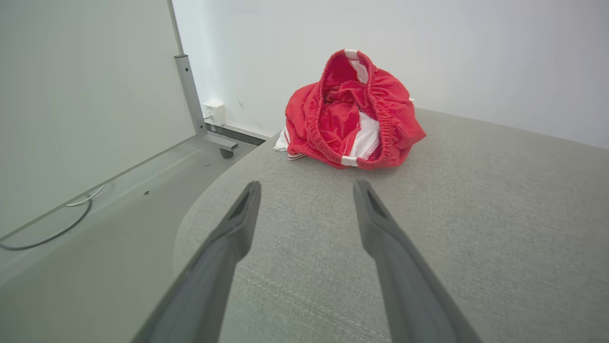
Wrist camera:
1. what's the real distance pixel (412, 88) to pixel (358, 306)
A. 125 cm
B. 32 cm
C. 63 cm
C
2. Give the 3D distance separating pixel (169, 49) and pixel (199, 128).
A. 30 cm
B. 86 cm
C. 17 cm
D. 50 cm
A
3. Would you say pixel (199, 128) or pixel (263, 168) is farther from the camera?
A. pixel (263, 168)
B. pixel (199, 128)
B
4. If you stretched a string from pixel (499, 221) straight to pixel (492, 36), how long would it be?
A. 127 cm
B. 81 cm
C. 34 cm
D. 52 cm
D
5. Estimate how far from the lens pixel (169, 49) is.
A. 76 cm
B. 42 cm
A
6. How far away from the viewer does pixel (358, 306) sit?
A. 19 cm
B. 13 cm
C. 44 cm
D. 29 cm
A
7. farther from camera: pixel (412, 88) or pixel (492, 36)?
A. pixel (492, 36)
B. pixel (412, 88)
B
